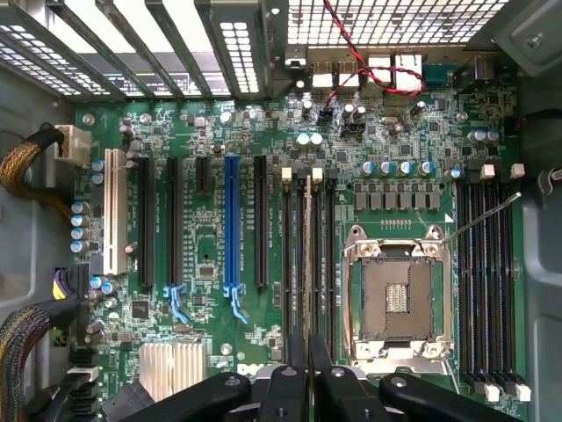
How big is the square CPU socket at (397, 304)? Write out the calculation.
True size ~ 5.8 cm
Opposite edges: (397, 258), (397, 340)
Size in pixels = 340 - 258 = 82 px
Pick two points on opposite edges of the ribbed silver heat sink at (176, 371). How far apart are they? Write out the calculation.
True size ~ 4.7 cm
Opposite edges: (139, 371), (206, 371)
Size in pixels = 206 - 139 = 67 px
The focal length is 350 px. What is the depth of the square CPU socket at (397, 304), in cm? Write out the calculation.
Distance from the camera = focal length * true size / size in pixels = 350 * 5.8 / 82 = 24.8 cm
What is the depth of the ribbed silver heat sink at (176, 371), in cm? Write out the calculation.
Distance from the camera = focal length * true size / size in pixels = 350 * 4.7 / 67 = 24.6 cm
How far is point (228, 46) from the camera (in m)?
0.18
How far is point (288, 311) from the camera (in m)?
0.24
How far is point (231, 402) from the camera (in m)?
0.09
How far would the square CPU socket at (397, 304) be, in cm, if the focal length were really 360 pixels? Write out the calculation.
Distance from the camera = focal length * true size / size in pixels = 360 * 5.8 / 82 = 25.5 cm
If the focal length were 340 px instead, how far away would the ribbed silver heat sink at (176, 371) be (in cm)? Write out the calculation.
Distance from the camera = focal length * true size / size in pixels = 340 * 4.7 / 67 = 23.9 cm
